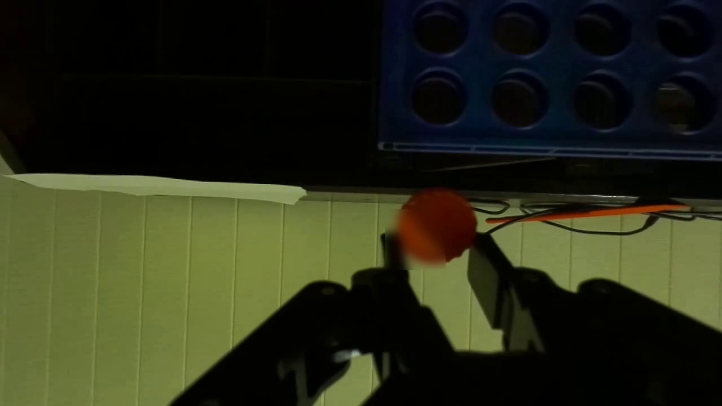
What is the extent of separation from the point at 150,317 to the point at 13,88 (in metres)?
0.463

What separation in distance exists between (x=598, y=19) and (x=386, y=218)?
54.4 cm

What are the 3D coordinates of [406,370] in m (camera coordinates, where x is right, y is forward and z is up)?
(0.009, 0.084, -0.033)

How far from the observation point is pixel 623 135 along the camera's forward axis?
0.180 m

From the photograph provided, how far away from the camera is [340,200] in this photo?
714mm

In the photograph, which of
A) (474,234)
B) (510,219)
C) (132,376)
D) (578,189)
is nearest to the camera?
(474,234)

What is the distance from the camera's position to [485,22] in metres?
0.187

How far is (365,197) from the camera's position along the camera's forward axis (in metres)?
0.517

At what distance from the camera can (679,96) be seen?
0.187m

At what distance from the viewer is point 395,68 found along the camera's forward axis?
0.185 m

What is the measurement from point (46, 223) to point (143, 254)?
20.4cm

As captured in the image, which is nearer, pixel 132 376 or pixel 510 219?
pixel 510 219

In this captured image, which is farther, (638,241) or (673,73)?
(638,241)

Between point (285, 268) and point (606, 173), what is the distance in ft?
1.700

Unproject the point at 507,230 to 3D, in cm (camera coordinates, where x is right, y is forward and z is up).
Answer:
(24.5, 69.8, -4.3)

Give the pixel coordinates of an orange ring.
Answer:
(437, 225)

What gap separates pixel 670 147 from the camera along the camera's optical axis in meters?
0.179

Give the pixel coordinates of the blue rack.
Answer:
(479,62)

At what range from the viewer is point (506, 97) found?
18.8 cm
